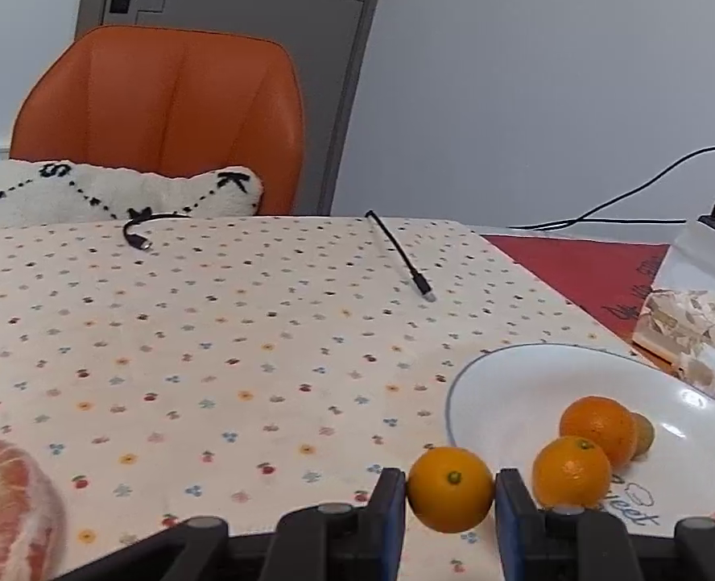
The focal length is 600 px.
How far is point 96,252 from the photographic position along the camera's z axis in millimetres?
456

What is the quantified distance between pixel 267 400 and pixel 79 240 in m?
0.260

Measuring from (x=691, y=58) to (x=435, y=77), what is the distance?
29.57 inches

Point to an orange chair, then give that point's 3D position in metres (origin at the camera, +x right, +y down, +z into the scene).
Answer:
(163,126), at (-0.319, -0.267, 0.916)

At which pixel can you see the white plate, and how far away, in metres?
[510, 392], 0.326 metres

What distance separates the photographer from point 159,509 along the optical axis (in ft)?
0.776

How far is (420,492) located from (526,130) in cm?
120.7

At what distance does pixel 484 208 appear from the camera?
136.4 centimetres

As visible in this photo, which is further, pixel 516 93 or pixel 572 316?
pixel 516 93

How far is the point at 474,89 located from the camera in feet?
4.505

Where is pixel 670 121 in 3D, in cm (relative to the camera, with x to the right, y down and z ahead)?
(53.5, -31.0, 92.2)

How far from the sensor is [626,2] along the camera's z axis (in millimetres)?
976

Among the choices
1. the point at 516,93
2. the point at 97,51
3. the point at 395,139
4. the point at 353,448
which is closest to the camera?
the point at 353,448

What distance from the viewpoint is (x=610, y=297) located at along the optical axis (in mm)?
582

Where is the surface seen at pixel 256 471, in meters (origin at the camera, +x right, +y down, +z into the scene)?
(-0.049, 0.083, 0.271)

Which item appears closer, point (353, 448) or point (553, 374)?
point (353, 448)

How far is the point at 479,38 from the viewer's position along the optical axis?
1351 mm

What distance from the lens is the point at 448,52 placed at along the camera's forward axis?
1.462 m

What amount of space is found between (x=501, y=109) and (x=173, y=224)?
38.44 inches
